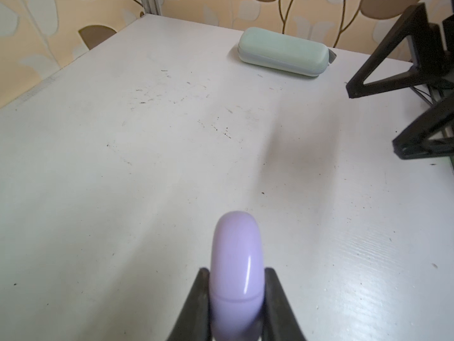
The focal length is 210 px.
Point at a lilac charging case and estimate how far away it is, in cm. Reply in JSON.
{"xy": [236, 287], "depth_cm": 7.0}
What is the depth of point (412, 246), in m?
0.233
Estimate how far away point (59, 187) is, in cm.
27.1
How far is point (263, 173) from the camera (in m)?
0.287
